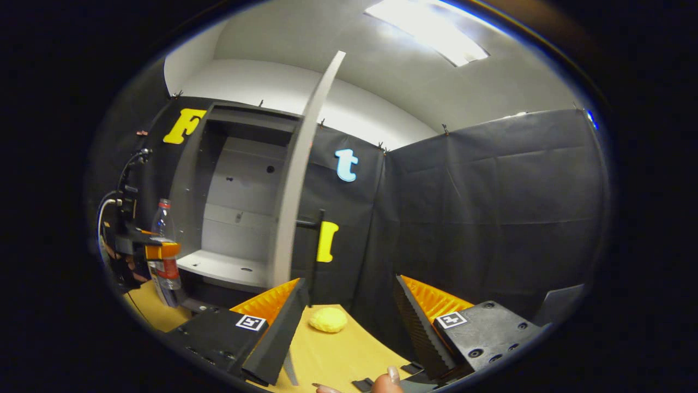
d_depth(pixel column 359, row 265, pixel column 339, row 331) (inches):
22.8
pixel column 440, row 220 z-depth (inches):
35.0
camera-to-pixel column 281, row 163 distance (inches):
30.7
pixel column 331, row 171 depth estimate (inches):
46.1
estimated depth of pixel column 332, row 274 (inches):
43.7
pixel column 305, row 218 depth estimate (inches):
41.8
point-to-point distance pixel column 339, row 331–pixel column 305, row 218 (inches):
30.2
